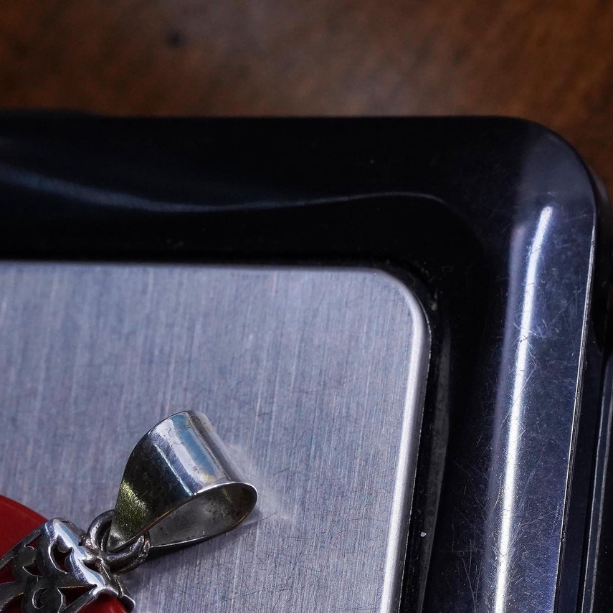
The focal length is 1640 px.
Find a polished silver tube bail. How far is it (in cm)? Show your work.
Location: (179, 487)
Edges: (112, 549), (224, 446)
Size in pixels = √((224 − 112)² + (549 − 446)²) = 152 px
Actual size ≈ 1.2 cm
Depth = focal length × actual size / size in pixels = 1640 × 1.2 / 152 = 12.9 cm
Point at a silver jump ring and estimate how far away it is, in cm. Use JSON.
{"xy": [121, 554], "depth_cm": 12.8}
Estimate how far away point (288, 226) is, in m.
0.142
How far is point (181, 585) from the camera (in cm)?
13.0
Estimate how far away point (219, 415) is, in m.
0.134
